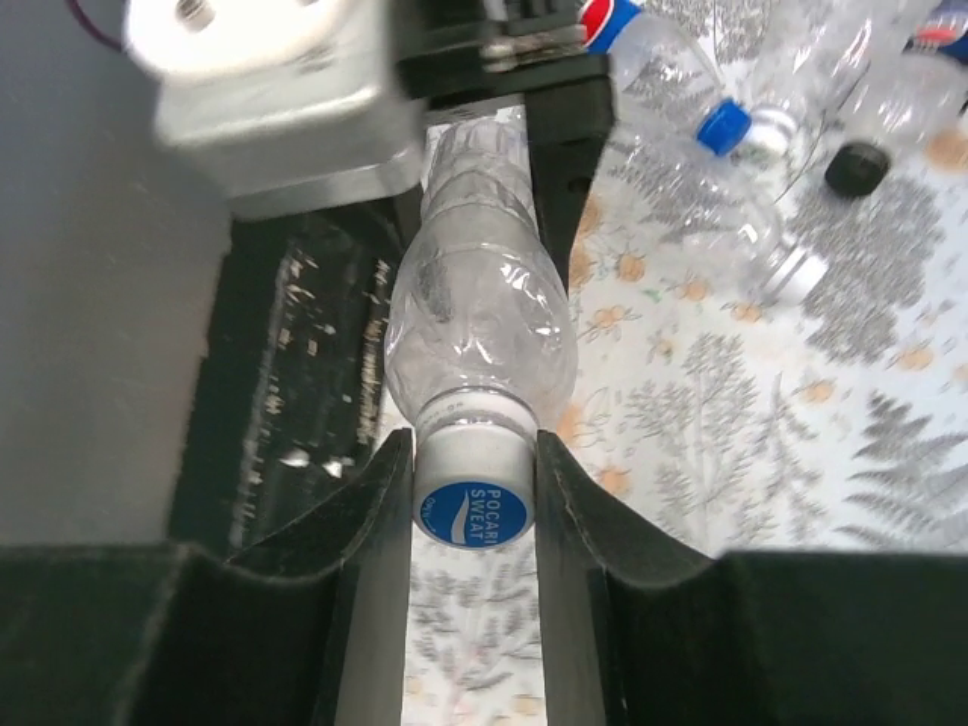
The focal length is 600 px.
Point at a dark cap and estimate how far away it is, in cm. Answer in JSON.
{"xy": [858, 167], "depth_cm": 34.5}
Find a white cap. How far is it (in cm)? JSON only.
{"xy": [475, 468], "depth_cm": 12.9}
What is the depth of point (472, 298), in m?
0.16
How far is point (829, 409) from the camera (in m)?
0.34
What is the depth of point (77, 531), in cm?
40.9
